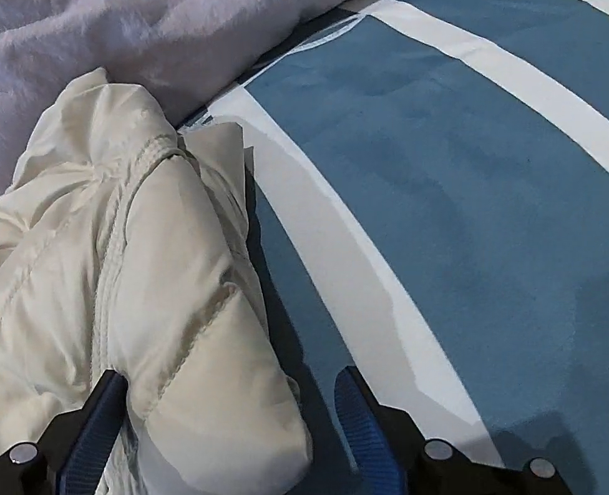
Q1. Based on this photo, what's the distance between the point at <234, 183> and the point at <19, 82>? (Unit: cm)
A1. About 15.9 cm

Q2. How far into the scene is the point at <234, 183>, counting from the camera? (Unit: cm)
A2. About 16.3 cm

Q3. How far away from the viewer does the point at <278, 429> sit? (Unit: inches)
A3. About 3.4 in

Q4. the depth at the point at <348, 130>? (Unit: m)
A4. About 0.179 m

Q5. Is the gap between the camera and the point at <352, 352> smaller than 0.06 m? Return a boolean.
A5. False

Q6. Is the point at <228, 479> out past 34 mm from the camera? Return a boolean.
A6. True

